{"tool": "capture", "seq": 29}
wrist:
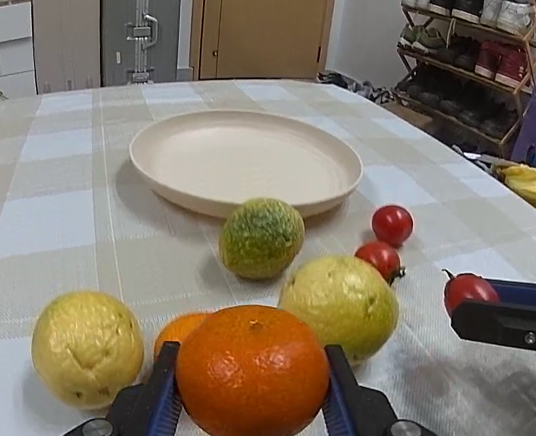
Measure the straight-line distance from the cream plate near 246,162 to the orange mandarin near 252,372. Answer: approx. 291 mm
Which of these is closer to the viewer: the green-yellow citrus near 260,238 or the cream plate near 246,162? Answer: the green-yellow citrus
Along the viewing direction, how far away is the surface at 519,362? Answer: approx. 197 mm
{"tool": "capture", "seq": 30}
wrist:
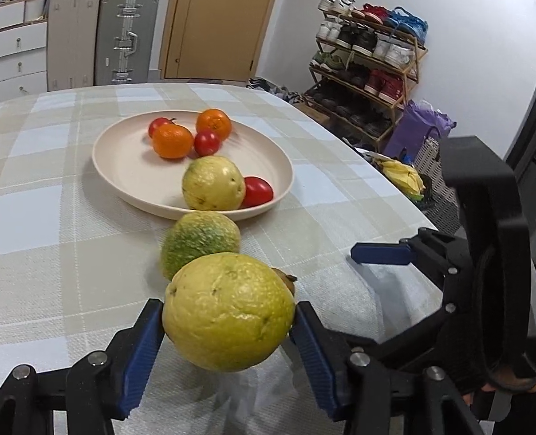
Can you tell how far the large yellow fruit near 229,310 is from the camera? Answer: approx. 87 mm
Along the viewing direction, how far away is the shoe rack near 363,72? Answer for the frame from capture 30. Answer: approx. 1494 mm
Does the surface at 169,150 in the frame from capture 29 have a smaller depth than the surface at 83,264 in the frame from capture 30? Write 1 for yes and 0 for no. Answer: 0
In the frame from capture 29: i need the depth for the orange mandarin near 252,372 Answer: approx. 89 mm
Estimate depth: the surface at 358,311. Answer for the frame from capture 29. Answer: approx. 161 mm
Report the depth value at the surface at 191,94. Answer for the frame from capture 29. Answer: approx. 556 mm
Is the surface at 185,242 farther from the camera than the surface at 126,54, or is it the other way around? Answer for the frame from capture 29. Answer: the surface at 126,54
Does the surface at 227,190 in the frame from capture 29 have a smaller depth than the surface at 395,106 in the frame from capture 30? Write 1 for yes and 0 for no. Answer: 1
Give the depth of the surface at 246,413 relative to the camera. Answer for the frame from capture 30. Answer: approx. 116 mm
